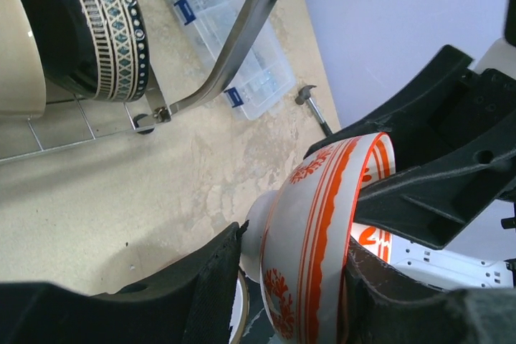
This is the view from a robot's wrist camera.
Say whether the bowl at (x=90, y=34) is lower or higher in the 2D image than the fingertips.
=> higher
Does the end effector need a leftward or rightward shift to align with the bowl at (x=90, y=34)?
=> left
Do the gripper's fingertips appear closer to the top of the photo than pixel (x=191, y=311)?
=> yes
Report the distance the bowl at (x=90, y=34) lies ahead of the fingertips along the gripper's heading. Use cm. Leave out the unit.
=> 12.3
